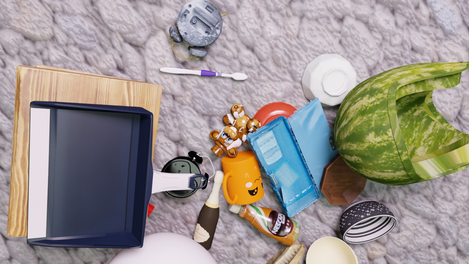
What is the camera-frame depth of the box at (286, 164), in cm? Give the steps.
Opposite edges: (278, 117), (320, 197)
Physical size across the view ≈ 19.5 cm
Size in the image = √((320 - 278)² + (197 - 117)²) = 90 px
Focal length ≈ 340 px
Distance = focal length × physical size / size in the image = 340 × 19.5 / 90 = 73.7 cm
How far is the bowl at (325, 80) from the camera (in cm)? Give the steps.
Opposite edges: (301, 80), (356, 80)
Physical size across the view ≈ 11.5 cm
Size in the image = 356 - 301 = 55 px
Distance = focal length × physical size / size in the image = 340 × 11.5 / 55 = 71.1 cm
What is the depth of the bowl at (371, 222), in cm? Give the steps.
Opposite edges: (339, 222), (396, 222)
Physical size across the view ≈ 12.9 cm
Size in the image = 396 - 339 = 57 px
Distance = focal length × physical size / size in the image = 340 × 12.9 / 57 = 76.9 cm
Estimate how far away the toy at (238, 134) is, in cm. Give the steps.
Opposite edges: (247, 115), (214, 153)
Physical size across the view ≈ 10.8 cm
Size in the image = √((247 - 214)² + (153 - 115)²) = 50 px
Distance = focal length × physical size / size in the image = 340 × 10.8 / 50 = 73.4 cm
